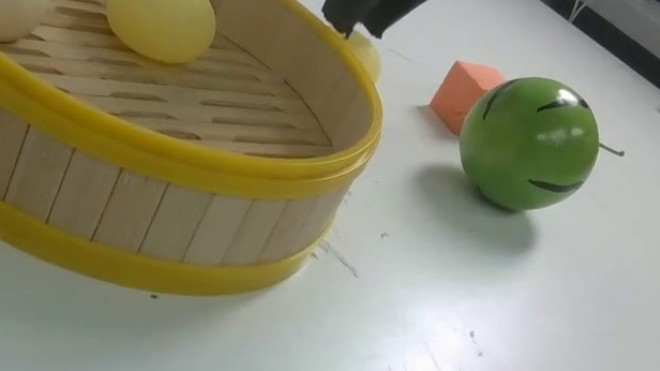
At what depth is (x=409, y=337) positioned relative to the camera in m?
0.447

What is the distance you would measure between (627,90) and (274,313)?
64.7 cm

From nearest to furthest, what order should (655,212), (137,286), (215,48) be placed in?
(137,286)
(215,48)
(655,212)

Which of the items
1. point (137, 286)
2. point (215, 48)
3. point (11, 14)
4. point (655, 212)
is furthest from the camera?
point (655, 212)

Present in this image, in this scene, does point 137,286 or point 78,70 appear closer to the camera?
point 137,286

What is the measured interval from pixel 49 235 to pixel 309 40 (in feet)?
0.669

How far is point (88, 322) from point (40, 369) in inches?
1.34

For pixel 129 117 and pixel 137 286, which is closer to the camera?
pixel 137 286

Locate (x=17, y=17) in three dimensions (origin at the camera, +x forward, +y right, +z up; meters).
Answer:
(0.421, -0.138, 0.075)

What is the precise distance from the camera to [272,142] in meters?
0.469

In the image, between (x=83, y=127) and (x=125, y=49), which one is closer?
(x=83, y=127)

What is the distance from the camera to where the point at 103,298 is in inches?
14.32

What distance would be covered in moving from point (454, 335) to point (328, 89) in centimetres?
14.0

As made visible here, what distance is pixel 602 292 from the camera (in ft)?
1.913

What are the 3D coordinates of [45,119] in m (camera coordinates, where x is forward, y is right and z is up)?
(0.338, -0.101, 0.024)

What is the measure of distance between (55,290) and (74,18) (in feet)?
0.572

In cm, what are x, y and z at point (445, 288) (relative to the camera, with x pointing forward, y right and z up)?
(49.9, 5.8, -5.3)

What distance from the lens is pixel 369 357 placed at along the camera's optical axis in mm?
418

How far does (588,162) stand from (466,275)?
10.1cm

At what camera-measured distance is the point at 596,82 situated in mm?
939

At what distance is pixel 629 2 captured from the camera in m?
1.355

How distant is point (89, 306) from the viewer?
35.7 centimetres

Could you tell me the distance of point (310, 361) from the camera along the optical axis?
39.6 centimetres
